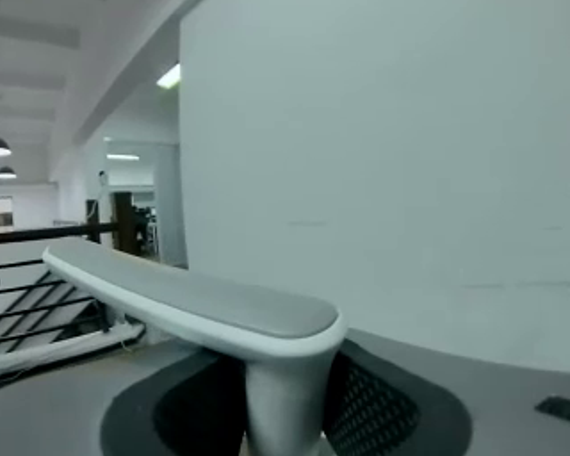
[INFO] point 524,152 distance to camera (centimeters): 39.7
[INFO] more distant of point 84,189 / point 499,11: point 84,189
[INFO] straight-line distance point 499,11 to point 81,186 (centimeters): 558.8
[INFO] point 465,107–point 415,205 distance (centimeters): 22.8
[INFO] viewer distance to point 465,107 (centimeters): 44.9
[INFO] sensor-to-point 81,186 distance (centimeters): 411.1
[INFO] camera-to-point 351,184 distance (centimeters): 63.4
